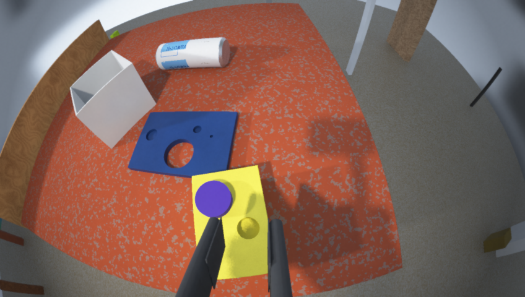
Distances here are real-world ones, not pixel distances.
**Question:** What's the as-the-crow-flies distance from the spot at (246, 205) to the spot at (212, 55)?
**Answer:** 23.8 cm

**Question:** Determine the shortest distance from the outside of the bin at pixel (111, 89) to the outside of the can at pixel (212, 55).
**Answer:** 5.2 cm

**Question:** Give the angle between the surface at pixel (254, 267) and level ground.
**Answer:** 0 degrees

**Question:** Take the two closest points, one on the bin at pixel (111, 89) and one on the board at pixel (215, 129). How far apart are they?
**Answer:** 1.7 cm

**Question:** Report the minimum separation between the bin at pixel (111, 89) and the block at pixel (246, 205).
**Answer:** 17.1 cm

